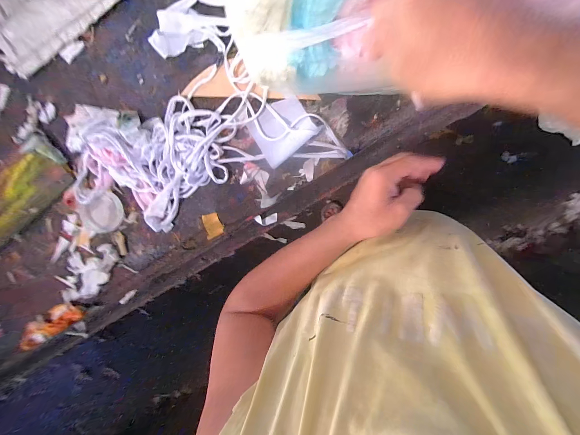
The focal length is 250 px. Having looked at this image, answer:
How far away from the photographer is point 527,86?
0.533ft

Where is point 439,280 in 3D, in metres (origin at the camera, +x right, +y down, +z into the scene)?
(0.171, 0.072, 0.289)

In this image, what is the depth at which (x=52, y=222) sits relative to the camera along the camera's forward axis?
1.994ft

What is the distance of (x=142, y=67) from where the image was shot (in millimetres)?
524

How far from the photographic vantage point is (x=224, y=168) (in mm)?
513

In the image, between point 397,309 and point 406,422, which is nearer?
point 406,422

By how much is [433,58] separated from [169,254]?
57.8 cm

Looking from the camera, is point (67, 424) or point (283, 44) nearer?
point (283, 44)

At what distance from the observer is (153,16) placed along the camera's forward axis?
0.51m

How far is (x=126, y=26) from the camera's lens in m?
0.52

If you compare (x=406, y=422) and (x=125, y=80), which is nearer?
(x=406, y=422)

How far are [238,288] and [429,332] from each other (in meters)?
0.28

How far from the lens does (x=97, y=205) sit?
56.1 cm

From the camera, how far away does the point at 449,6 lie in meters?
0.17

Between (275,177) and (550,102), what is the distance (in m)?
0.40

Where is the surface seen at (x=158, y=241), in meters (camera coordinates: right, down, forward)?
(-0.291, 0.053, 0.557)

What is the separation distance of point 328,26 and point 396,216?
0.755 feet

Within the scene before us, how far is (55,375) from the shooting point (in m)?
0.63

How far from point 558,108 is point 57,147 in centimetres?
79.3

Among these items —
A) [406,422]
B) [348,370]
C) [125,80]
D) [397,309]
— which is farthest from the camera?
[125,80]

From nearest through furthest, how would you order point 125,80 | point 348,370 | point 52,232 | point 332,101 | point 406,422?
1. point 406,422
2. point 348,370
3. point 332,101
4. point 125,80
5. point 52,232

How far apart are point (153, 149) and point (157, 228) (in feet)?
0.54

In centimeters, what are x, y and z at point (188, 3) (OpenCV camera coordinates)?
(-20.0, -41.9, 49.4)
